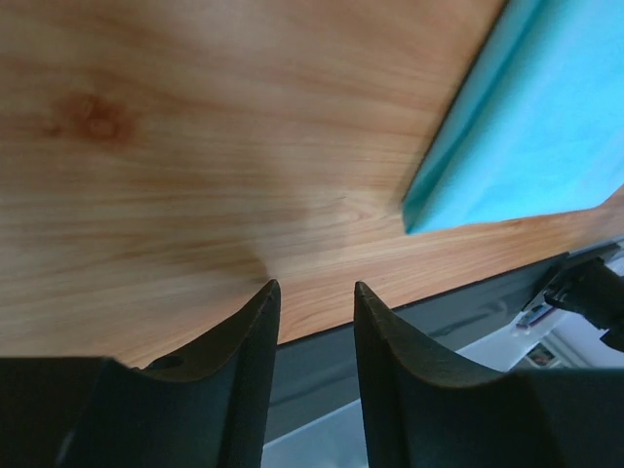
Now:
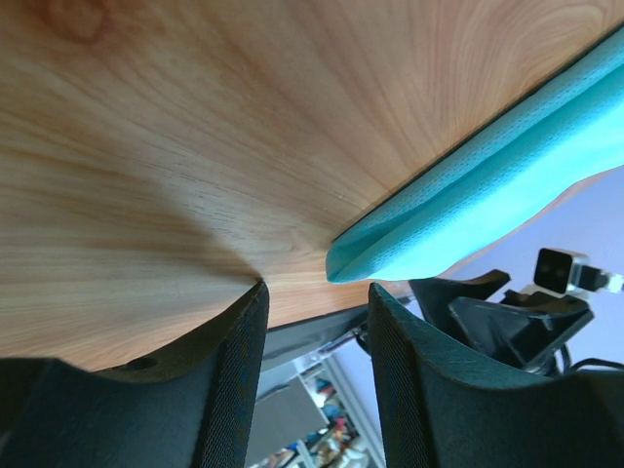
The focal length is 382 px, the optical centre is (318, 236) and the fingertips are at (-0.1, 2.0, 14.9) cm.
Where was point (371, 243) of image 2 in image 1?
[432, 188]
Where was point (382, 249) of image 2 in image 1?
[440, 189]
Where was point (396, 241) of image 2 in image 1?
[448, 178]
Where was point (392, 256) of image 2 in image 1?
[450, 194]
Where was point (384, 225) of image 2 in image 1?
[437, 168]
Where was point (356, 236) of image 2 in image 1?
[418, 188]
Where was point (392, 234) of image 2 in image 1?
[445, 173]
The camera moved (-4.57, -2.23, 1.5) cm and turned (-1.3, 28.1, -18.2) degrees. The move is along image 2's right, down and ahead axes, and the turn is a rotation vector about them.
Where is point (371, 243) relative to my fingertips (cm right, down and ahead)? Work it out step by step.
Same point in image 1: (432, 188)
Lens distortion: small
With the camera's turn undone = (432, 188) rotated by (1.3, -28.1, 18.2) degrees = (254, 188)
Parallax in x = 254 - 371 = -117 px
Pixels from centre = 254 - 318 = -64 px
Depth = (focal length · move right - pixels from centre · move ahead) / parallax = (382 · (-4.57) - (-64) · 1.5) / (-117) = (-1745.74 - (-96)) / (-117) = -1649.74 / (-117) = 14.1 cm
Right of the camera = (x - centre x) · depth / focal length = (371 - 318) · 14.1 / 382 = 2.0 cm
Down from the camera = (y - centre y) · depth / focal length = (243 - 236) · 14.1 / 382 = 0.3 cm
Offset = (right, down, depth) - fingertips = (2.0, 0.3, 14.1) - (-0.1, 2.0, 14.9) = (2.1, -1.7, -0.8) cm
Between the fingers? maybe
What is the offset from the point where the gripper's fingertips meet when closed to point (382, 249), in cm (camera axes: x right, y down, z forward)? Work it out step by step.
Same point in image 1: (440, 189)
Lens distortion: small
With the camera's turn undone = (440, 189) rotated by (1.3, -28.1, 18.2) degrees = (261, 192)
Parallax in x = 261 - 382 = -121 px
Pixels from centre = 261 - 318 = -57 px
Depth = (focal length · move right - pixels from centre · move ahead) / parallax = (382 · (-4.57) - (-57) · 1.5) / (-121) = (-1745.74 - (-85.5)) / (-121) = -1660.24 / (-121) = 13.7 cm
Right of the camera = (x - centre x) · depth / focal length = (382 - 318) · 13.7 / 382 = 2.3 cm
Down from the camera = (y - centre y) · depth / focal length = (249 - 236) · 13.7 / 382 = 0.5 cm
Offset = (right, down, depth) - fingertips = (2.3, 0.5, 13.7) - (-0.1, 2.0, 14.9) = (2.4, -1.5, -1.2) cm
Between the fingers? no
